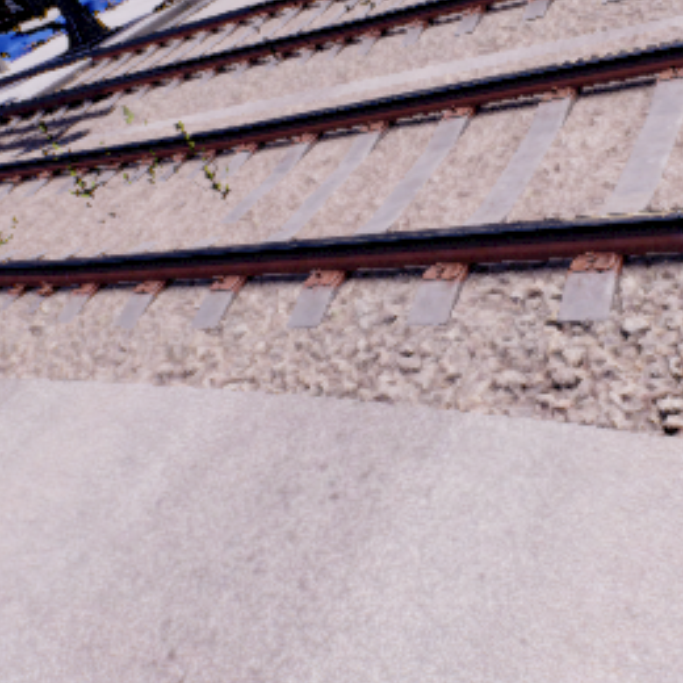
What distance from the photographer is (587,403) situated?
3.76m

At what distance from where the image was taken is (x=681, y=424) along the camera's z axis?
3422mm

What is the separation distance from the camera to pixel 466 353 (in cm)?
439

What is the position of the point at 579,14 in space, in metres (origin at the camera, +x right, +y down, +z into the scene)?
(2.27, -3.12, 7.40)

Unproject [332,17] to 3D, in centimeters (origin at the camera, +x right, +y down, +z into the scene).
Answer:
(-14, -463, 1148)

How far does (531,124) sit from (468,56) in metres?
2.46

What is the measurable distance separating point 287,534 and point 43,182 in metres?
7.73

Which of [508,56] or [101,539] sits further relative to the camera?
[508,56]

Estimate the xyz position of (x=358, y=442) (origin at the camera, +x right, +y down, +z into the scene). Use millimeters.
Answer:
(116, 460, 4370)

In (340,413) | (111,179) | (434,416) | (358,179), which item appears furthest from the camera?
(111,179)

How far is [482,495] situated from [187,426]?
2104 mm

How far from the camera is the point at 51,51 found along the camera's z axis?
64.2 feet

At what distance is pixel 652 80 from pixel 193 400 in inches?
149

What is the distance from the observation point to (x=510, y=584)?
333 cm

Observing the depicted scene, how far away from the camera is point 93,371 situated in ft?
20.7

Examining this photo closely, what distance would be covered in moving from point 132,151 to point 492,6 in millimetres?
4288

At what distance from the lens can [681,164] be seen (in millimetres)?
4629

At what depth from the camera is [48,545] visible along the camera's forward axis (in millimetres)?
4996

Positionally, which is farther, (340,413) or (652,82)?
(652,82)

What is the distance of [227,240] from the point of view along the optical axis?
6.84m

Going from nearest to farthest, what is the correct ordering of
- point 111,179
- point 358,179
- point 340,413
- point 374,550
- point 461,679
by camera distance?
1. point 461,679
2. point 374,550
3. point 340,413
4. point 358,179
5. point 111,179

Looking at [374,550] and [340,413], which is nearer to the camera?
[374,550]

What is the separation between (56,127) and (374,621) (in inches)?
458
